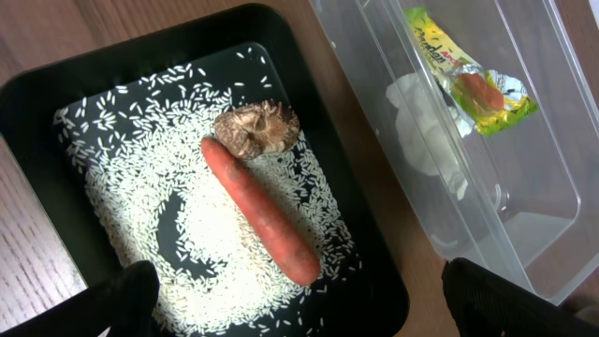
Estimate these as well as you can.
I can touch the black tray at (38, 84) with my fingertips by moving 0.158m left, 0.038m up and 0.115m forward.
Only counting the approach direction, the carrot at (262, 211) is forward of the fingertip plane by 0.116m.
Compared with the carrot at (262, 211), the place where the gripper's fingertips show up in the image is lower.
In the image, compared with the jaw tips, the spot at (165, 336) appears lower.
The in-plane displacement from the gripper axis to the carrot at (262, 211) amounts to 0.028m left and 0.053m down.
